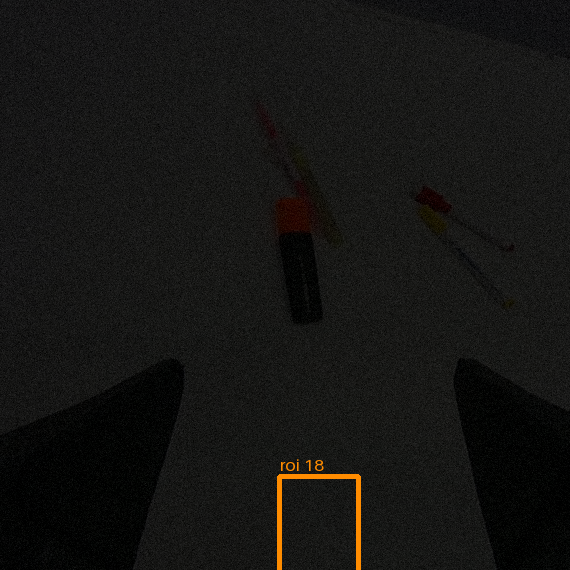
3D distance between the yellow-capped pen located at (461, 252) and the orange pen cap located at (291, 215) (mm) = 159
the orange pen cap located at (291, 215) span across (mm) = 27
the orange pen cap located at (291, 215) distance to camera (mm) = 379
